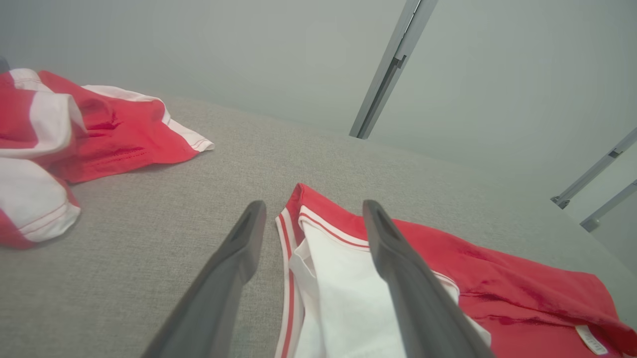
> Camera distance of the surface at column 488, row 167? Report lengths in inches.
36.0
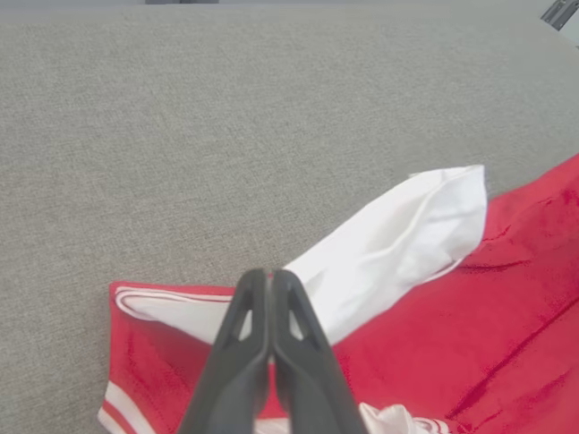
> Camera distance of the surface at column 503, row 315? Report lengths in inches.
11.3
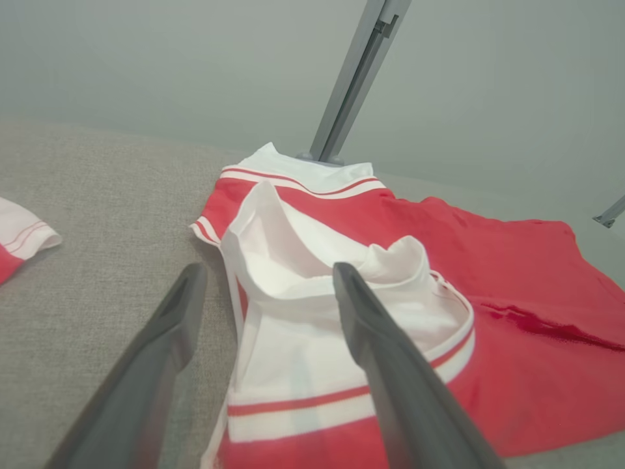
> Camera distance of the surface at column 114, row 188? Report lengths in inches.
8.4
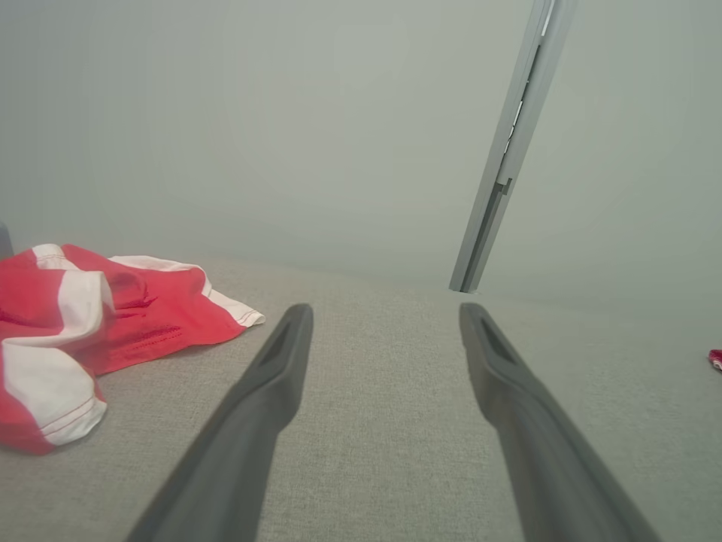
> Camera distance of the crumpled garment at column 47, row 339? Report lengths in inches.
9.7
